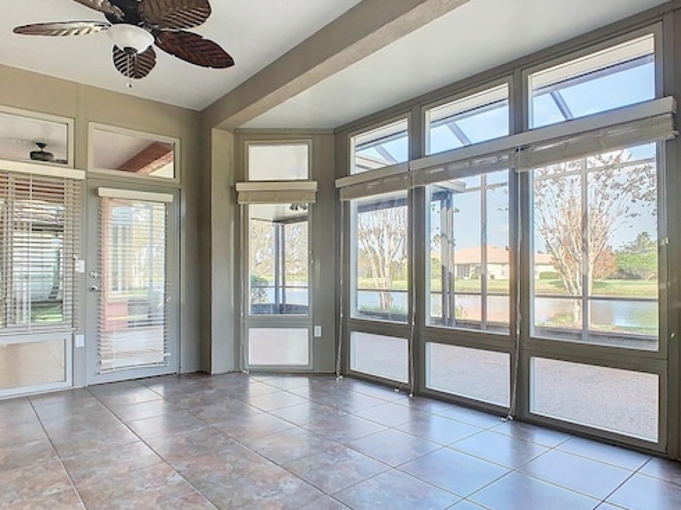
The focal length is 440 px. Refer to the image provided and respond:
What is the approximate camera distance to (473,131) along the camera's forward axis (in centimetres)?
400

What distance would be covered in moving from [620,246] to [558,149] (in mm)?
833

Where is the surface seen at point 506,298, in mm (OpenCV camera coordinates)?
(1390, 363, 3685)

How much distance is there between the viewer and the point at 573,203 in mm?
3352

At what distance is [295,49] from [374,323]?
9.12 ft

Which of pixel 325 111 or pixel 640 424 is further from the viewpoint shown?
pixel 325 111

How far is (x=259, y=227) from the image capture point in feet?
17.5

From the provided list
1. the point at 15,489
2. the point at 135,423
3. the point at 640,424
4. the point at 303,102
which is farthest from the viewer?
the point at 303,102

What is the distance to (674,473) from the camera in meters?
2.56

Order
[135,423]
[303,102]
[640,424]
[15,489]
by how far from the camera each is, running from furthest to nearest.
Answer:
[303,102] > [135,423] > [640,424] > [15,489]

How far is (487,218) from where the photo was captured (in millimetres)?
3903

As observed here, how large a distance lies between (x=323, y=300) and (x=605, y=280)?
9.72 feet

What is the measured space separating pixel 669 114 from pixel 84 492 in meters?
4.07

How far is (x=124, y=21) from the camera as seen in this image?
2.88 metres

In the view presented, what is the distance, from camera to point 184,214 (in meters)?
5.26

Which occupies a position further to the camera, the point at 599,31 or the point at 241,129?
the point at 241,129

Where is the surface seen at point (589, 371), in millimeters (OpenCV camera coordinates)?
(1823, 854, 3190)

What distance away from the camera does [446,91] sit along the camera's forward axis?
420cm

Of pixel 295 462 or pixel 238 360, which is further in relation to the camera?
pixel 238 360

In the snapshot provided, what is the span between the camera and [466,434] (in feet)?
10.5

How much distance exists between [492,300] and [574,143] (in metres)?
1.38

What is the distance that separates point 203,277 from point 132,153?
1.56 meters

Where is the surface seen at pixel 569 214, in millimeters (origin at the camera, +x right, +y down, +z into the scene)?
(1745, -305, 3375)
